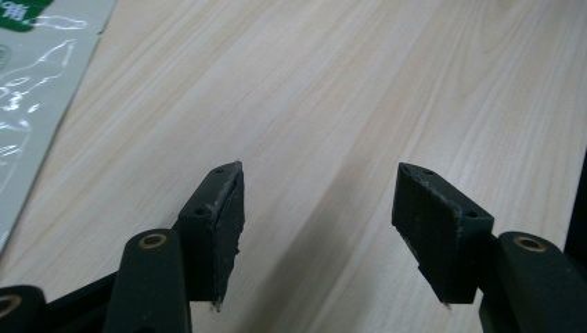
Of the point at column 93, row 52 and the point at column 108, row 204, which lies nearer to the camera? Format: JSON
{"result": "point at column 108, row 204"}
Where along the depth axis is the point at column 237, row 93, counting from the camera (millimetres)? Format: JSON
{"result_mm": 149}
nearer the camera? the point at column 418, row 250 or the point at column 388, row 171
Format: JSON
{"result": "point at column 418, row 250"}
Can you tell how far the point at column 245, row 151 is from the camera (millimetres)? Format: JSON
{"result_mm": 138}
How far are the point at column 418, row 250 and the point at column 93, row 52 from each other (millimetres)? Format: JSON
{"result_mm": 171}
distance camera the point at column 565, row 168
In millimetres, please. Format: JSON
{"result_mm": 153}
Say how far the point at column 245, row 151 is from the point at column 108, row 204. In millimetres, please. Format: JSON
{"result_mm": 61}
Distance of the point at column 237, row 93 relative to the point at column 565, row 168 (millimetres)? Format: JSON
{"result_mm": 172}
